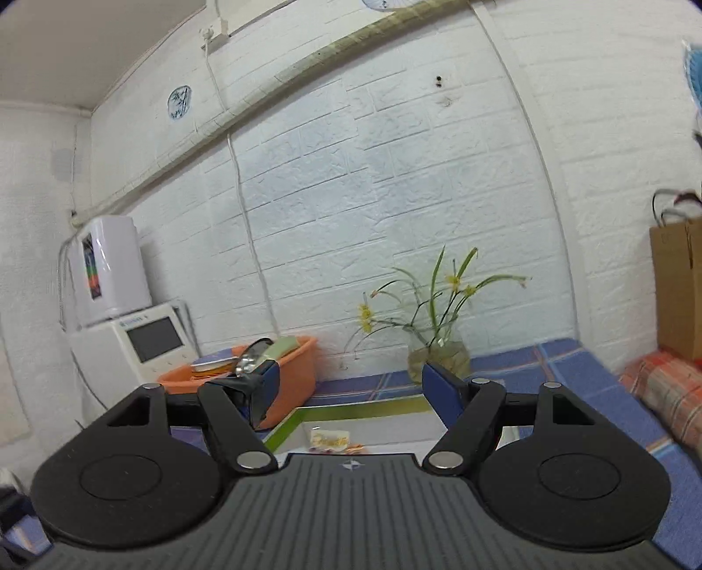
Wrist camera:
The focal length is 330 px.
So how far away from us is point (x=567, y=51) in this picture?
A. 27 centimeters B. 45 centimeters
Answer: B
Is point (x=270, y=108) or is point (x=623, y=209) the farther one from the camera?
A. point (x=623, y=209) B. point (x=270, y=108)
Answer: B
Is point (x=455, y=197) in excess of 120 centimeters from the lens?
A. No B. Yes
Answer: A
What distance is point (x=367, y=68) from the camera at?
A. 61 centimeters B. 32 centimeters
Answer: A
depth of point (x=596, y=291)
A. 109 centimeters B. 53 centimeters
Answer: B
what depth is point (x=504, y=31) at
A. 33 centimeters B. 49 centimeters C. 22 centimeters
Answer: B
